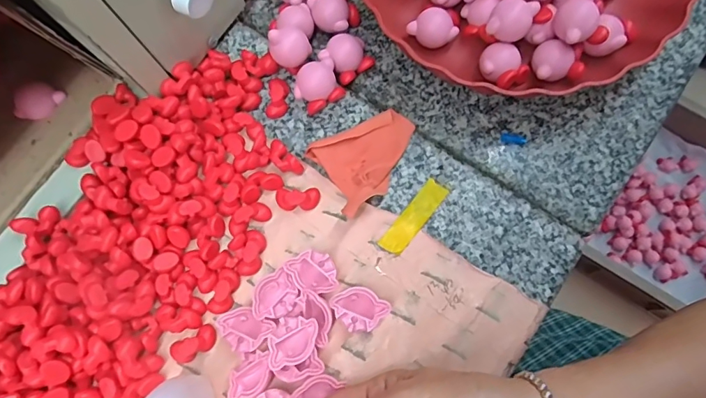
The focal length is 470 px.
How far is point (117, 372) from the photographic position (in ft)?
0.994

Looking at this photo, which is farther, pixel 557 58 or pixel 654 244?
pixel 654 244

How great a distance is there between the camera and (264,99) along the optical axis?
36.7 centimetres

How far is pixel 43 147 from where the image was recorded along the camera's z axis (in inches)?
13.66

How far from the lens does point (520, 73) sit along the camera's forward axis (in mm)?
341

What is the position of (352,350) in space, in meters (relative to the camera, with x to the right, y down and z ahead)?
(0.000, 0.100, 0.309)

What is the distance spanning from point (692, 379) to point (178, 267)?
0.320 metres

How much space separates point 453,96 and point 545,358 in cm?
25.0

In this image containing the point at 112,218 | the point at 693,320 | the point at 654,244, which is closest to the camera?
the point at 693,320

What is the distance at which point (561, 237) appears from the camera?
32.5 cm

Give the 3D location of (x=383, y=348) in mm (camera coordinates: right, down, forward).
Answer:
(20, 99, 309)

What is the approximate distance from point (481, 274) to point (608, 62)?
0.188m

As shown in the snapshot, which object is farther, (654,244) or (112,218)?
(654,244)

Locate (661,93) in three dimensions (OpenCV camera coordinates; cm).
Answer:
(23.5, -8.0, 35.6)

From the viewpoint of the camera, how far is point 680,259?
1020mm

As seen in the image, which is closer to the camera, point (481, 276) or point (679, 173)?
point (481, 276)

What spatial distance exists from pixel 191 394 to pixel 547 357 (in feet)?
1.011

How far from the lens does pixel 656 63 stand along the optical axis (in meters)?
0.362

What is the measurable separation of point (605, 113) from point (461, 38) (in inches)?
4.87

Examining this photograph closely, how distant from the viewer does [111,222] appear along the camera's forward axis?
326 millimetres

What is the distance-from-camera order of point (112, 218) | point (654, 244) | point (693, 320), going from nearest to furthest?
point (693, 320) → point (112, 218) → point (654, 244)

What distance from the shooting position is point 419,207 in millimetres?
335
